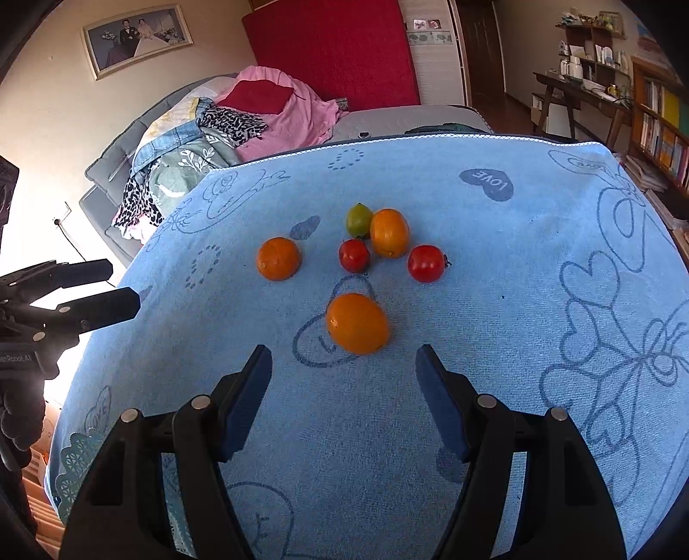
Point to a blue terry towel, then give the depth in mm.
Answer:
(517, 345), 145 mm

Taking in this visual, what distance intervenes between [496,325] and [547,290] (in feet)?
0.186

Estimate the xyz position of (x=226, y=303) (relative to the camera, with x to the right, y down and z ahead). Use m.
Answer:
(-0.108, 0.020, 0.233)

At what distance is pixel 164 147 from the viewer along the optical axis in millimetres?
842

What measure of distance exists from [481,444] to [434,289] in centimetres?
14.5

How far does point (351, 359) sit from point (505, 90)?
5.381 m

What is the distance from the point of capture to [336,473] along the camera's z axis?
0.419 ft

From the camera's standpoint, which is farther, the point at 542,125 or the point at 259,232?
the point at 542,125

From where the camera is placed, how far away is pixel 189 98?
1.291 metres

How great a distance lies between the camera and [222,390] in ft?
0.274

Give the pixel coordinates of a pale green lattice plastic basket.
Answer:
(78, 465)

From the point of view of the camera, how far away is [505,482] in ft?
0.133

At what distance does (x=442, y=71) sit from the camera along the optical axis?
2.107 m

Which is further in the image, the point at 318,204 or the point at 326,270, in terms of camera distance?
the point at 318,204

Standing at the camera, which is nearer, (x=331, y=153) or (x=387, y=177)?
(x=387, y=177)

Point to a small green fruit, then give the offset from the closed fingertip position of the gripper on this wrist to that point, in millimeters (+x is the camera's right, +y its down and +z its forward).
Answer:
[358,220], offset (14, -91, 100)

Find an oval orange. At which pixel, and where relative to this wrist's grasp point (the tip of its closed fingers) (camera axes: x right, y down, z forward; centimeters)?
(389, 233), offset (3.6, -7.5, 7.4)

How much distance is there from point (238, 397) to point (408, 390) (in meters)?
0.108

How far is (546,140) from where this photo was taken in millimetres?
300

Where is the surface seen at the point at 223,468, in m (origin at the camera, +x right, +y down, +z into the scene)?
(-0.083, 0.131, 0.139)

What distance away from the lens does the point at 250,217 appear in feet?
1.035
